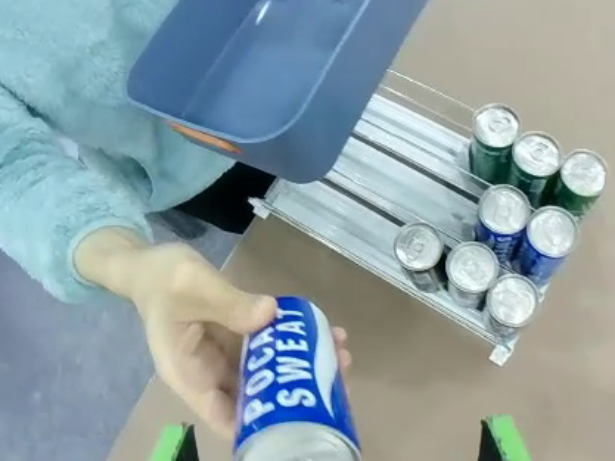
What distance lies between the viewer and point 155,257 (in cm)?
30.3

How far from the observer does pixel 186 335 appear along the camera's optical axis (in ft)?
0.944

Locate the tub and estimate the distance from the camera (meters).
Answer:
(292, 40), 0.507 meters

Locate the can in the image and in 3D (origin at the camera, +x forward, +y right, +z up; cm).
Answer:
(292, 407), at (19.0, -0.6, -6.6)

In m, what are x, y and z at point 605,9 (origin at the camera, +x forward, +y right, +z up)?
(0.681, 0.452, 0.351)

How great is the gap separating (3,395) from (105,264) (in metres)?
1.880

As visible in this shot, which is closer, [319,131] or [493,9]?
[319,131]

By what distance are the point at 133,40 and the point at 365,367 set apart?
46.7 cm

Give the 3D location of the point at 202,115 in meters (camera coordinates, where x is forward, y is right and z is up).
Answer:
(0.511, -0.104, 0.114)

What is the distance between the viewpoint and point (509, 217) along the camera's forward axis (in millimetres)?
496

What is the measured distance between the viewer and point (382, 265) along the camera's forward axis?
653 millimetres

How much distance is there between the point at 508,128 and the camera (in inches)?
20.58

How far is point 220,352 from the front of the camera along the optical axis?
303 mm

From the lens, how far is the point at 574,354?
0.565m

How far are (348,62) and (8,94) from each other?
0.349m

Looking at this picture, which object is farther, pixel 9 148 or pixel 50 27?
pixel 50 27

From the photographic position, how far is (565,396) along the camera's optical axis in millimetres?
554

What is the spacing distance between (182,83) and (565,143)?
0.486 meters

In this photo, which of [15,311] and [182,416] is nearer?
[182,416]
